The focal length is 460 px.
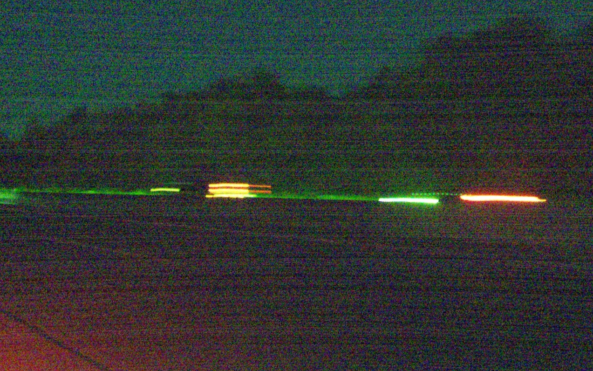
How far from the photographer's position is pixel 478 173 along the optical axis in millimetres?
32142

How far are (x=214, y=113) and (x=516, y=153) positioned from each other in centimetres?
3138

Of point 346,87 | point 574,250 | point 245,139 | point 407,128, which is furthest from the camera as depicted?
point 346,87

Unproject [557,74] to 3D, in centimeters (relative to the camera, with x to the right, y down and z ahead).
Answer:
(1779, -734, 3146)

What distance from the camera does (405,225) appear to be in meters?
11.6

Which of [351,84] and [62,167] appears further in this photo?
[62,167]

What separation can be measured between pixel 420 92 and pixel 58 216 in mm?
27582

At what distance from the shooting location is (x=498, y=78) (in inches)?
1328

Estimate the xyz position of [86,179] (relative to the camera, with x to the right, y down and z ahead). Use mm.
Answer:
(-32713, -939, 72453)

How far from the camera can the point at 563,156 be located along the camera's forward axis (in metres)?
28.7

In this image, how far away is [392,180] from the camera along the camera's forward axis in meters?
36.1

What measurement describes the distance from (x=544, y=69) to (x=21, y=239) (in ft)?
97.9

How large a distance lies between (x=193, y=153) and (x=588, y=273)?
47190mm

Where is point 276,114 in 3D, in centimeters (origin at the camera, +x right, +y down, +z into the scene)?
(-225, -783, 5231)

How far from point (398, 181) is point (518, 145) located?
937 centimetres

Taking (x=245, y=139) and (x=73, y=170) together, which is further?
(x=73, y=170)

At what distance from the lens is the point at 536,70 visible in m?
31.2

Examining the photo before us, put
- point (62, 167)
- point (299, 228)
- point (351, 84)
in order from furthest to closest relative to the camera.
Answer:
point (62, 167) > point (351, 84) > point (299, 228)

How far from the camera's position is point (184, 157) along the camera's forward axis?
56.3 m

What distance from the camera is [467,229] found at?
417 inches

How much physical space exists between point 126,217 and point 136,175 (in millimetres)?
44601

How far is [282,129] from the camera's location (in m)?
43.1

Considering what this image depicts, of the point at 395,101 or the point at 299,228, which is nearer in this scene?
the point at 299,228
